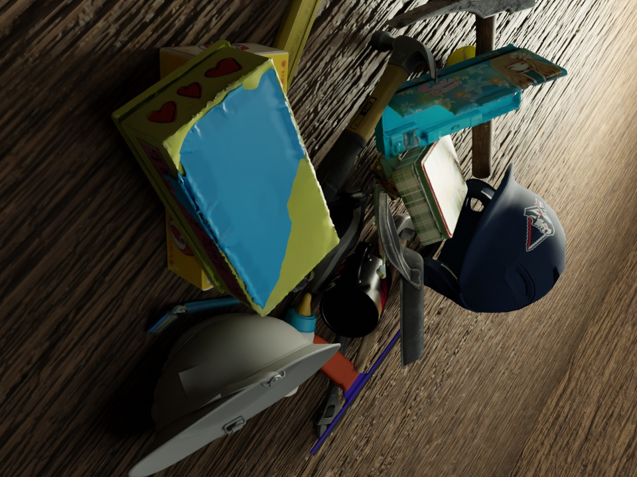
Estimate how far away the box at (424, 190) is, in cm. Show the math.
Edges: (415, 148), (450, 238)
Actual size ≈ 13.8 cm
Size in the image = sqrt((450 - 415)^2 + (238 - 148)^2) = 97 px
Focal length ≈ 610 px
Depth = focal length * actual size / size in the image = 610 * 13.8 / 97 = 86.8 cm
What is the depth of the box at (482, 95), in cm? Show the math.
Edges: (376, 145), (566, 71)
Actual size ≈ 26.6 cm
Size in the image = sqrt((566 - 376)^2 + (145 - 71)^2) = 204 px
Depth = focal length * actual size / size in the image = 610 * 26.6 / 204 = 79.5 cm
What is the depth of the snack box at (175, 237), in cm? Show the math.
Edges: (196, 45), (206, 291)
Actual size ≈ 24.8 cm
Size in the image = sqrt((206 - 196)^2 + (291 - 45)^2) = 246 px
Depth = focal length * actual size / size in the image = 610 * 24.8 / 246 = 61.5 cm
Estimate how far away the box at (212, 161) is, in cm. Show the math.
Edges: (178, 68), (304, 278)
Actual size ≈ 21.8 cm
Size in the image = sqrt((304 - 178)^2 + (278 - 68)^2) = 245 px
Depth = focal length * actual size / size in the image = 610 * 21.8 / 245 = 54.3 cm
